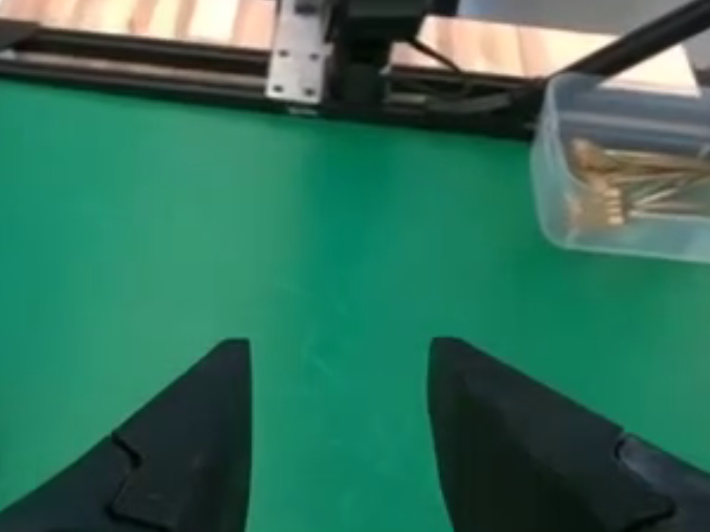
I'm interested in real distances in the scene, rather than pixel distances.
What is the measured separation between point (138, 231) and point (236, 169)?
0.356 feet

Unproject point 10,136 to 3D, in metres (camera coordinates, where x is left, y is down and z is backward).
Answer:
(0.312, -0.117, -0.663)

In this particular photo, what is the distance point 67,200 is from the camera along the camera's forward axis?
0.629 m

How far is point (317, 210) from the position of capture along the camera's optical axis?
0.661m

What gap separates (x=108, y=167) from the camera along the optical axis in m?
0.658

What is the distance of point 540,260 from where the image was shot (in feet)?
2.172

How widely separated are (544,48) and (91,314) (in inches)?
21.77

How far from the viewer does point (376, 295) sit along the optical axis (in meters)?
0.616

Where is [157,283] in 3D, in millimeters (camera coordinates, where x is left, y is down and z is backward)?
(155, 14, -592)

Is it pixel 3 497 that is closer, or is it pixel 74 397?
pixel 3 497

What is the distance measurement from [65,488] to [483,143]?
708 mm

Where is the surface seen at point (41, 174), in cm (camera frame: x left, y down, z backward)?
(27.2, -7.9, -64.1)

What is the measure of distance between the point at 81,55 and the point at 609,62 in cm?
49.3

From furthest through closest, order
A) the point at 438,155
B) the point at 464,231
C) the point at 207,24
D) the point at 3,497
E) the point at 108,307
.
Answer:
the point at 207,24 → the point at 438,155 → the point at 464,231 → the point at 108,307 → the point at 3,497

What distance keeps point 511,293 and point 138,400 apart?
0.304m

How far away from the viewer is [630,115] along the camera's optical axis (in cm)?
69.7

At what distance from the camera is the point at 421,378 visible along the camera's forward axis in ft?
1.891

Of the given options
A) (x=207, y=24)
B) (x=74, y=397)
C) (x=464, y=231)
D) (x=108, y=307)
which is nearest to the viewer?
(x=74, y=397)

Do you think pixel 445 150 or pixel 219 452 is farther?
pixel 445 150

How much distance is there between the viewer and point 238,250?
2.045ft

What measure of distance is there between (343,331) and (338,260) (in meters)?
0.068

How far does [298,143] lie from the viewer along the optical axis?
708 millimetres

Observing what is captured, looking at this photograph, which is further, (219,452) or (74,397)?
(74,397)
